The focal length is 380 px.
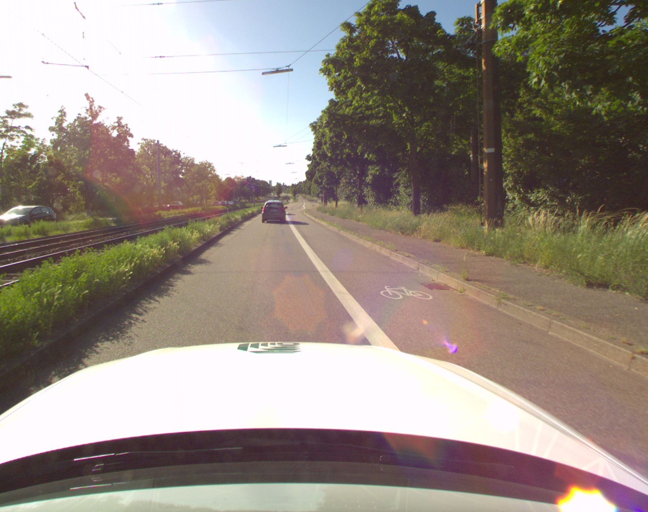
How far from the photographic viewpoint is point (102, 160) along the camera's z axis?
115ft

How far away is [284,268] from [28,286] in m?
5.15

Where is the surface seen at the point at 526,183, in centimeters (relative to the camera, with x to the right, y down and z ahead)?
(1096, -407, 2274)

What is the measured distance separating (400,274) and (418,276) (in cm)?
35

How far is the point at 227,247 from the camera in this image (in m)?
12.1

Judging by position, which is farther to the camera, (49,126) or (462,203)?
(49,126)

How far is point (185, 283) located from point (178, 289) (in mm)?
414

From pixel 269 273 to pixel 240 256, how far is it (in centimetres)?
253

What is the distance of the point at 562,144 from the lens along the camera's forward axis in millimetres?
16989

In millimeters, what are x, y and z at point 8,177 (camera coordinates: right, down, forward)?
(-32326, -7628, 33506)

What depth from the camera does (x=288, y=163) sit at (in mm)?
67126

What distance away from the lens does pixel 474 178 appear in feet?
40.5

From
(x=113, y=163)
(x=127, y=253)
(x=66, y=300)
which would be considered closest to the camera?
(x=66, y=300)

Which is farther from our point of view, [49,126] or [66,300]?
[49,126]

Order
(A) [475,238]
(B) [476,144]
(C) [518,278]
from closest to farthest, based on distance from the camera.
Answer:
(C) [518,278] → (A) [475,238] → (B) [476,144]

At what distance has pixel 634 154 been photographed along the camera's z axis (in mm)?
12755

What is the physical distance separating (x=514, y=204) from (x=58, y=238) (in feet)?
66.6

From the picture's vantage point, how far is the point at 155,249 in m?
7.59

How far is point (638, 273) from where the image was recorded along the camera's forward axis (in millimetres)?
6470

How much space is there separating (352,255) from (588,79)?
632cm

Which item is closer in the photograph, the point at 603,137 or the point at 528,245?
the point at 528,245

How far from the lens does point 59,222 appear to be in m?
17.3

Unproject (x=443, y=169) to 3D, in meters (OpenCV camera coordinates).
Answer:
(7.48, -5.61, 25.42)
